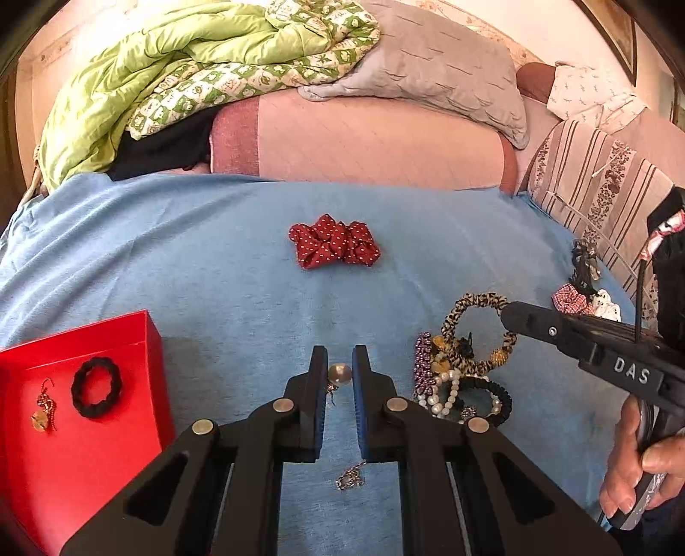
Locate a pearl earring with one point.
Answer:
[339, 373]

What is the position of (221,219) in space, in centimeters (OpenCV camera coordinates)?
(-16.6, -9.2, 33.1)

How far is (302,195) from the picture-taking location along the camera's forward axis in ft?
1.359

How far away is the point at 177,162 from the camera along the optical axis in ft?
1.395

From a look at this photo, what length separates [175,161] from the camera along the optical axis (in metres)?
0.423

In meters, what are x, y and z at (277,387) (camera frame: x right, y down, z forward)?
(-0.047, 0.076, 0.182)

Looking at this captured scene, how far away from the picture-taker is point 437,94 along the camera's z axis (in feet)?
1.478

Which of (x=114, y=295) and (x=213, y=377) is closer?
(x=213, y=377)

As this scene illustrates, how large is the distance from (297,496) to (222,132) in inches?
22.12

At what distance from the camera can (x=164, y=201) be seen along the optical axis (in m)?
0.344

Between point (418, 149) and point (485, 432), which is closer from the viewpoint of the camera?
point (485, 432)

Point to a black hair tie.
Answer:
(96, 387)

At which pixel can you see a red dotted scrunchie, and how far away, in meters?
[336, 246], 0.269 meters

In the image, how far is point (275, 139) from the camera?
0.432 meters

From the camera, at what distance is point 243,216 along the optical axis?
342mm

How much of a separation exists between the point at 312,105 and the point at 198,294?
16.40 inches

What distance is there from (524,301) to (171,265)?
44.8 centimetres

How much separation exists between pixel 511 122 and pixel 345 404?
31.79 inches

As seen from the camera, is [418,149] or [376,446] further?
[418,149]

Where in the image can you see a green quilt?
[171, 77]

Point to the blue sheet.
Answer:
[214,265]

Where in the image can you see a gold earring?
(43, 406)

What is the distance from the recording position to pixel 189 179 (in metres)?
0.379
